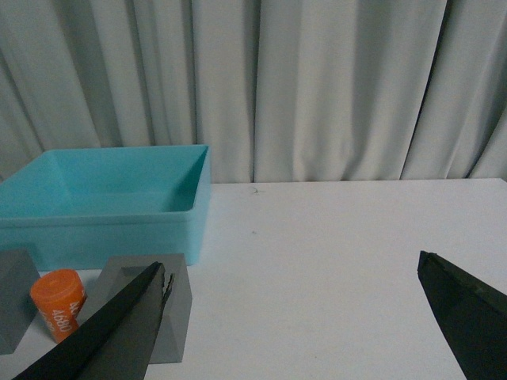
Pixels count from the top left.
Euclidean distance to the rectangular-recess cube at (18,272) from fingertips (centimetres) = 40.2
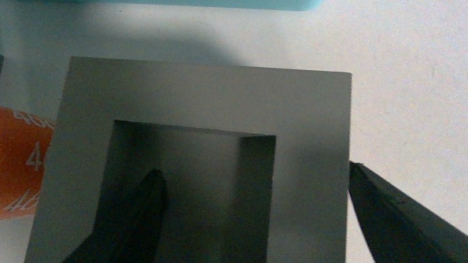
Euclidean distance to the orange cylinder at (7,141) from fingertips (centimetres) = 8.4
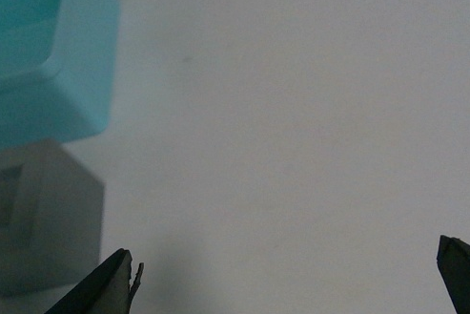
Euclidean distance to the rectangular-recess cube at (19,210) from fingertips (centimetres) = 21.8
